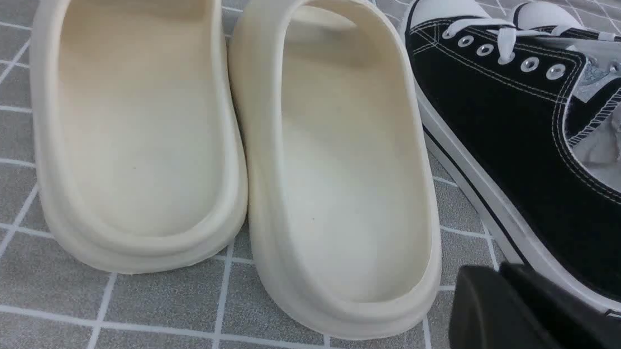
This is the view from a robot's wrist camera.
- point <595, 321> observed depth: 94 millimetres
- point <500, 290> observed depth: 102 millimetres
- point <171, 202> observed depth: 231 millimetres
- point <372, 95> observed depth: 296 millimetres
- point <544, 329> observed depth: 92 millimetres
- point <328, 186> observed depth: 266 millimetres
